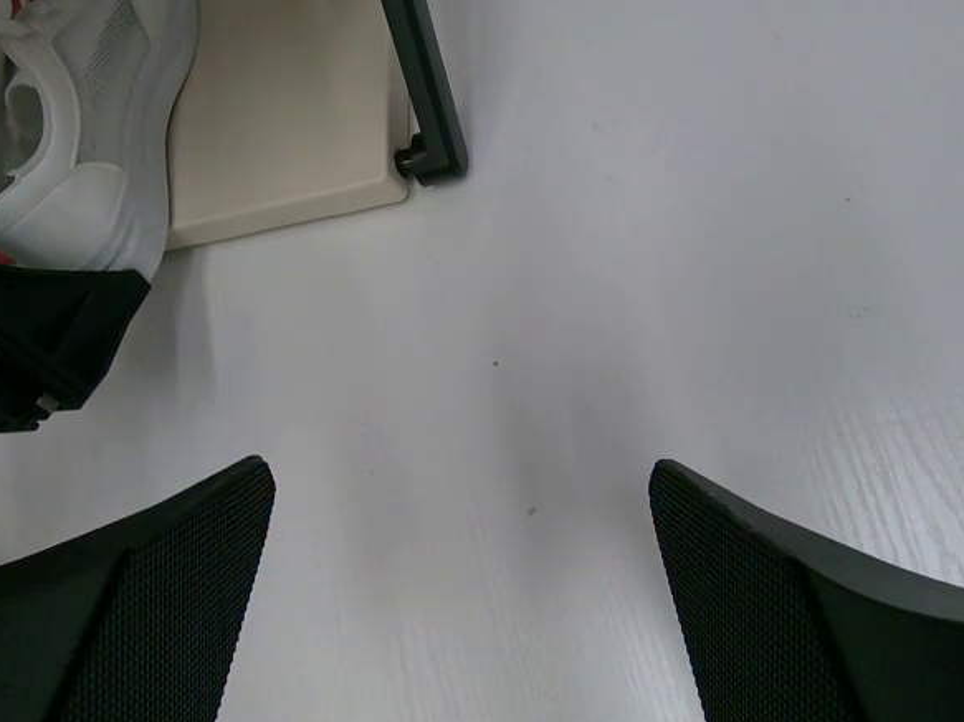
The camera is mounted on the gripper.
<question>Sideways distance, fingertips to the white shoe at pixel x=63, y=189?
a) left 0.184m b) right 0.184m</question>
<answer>a</answer>
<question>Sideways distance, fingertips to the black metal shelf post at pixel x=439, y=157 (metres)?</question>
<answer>left 0.012m</answer>
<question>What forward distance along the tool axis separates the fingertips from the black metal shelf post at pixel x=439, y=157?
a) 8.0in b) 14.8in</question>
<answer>a</answer>
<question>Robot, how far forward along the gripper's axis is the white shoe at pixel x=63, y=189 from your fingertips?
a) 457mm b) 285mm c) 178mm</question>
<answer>c</answer>
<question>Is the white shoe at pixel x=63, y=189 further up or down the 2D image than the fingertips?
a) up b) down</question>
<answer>a</answer>
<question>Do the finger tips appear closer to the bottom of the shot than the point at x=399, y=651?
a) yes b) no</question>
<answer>b</answer>
